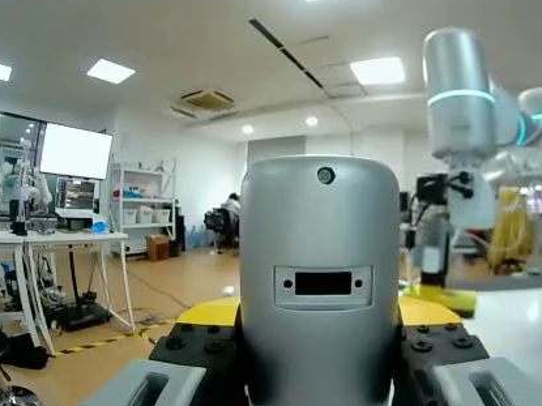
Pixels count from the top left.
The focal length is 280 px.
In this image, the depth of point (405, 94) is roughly 3.45 meters.
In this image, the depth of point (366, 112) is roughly 4.21 meters.
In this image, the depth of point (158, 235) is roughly 4.34 meters.
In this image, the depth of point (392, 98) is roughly 3.57 meters.
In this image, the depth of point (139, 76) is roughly 3.20 meters.
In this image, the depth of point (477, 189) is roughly 0.26 meters.
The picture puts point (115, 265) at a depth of 3.54 meters.
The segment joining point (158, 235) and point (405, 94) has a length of 4.45 meters.
